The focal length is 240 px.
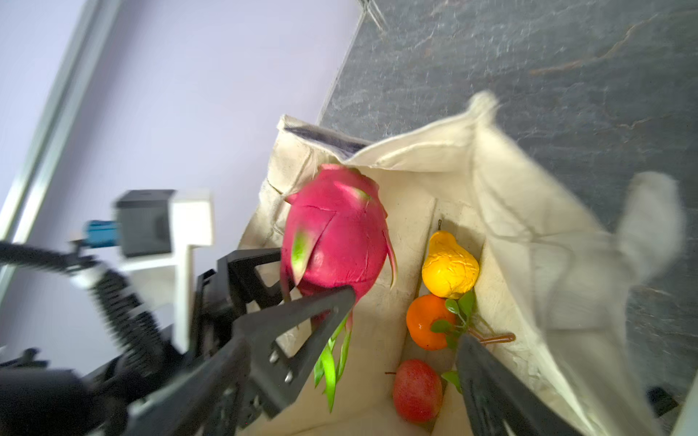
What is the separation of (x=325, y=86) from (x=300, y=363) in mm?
621

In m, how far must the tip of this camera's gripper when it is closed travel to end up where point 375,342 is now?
0.270

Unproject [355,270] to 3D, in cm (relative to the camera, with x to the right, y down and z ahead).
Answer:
(0.2, 4.1, 17.3)

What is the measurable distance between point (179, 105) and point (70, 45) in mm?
135

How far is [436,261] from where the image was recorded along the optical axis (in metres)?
0.300

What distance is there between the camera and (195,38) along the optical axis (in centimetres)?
43.2

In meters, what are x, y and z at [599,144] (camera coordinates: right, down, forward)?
(0.291, -0.072, 0.287)

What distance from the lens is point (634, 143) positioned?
27.0 centimetres

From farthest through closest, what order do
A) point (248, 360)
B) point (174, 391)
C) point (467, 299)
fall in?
point (467, 299) > point (248, 360) > point (174, 391)

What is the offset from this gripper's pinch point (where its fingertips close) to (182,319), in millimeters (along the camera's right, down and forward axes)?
(-104, 13, 56)

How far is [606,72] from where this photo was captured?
298 millimetres

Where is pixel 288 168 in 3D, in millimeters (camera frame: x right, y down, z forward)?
(-56, -34, 217)

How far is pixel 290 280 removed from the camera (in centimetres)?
18.1

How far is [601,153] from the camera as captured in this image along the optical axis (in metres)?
0.285

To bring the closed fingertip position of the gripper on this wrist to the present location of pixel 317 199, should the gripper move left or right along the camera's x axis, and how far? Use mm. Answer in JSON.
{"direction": "left", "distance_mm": 25}

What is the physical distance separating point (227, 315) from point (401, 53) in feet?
1.748

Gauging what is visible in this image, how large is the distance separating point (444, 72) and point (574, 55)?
0.573ft

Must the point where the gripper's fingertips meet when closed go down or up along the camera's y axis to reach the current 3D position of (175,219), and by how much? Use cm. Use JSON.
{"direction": "up", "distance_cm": 4.5}

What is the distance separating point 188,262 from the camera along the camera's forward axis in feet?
0.476

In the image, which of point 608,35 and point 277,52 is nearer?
point 608,35

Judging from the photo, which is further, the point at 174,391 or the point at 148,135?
the point at 148,135

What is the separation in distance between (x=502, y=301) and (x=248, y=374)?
0.275 meters

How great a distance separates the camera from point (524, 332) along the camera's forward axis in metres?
0.246

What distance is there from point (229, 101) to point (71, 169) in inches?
10.45

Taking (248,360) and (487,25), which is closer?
(248,360)

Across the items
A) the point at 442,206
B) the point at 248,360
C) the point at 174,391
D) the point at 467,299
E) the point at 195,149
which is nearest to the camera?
the point at 174,391

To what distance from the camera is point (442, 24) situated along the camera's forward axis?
0.458 meters
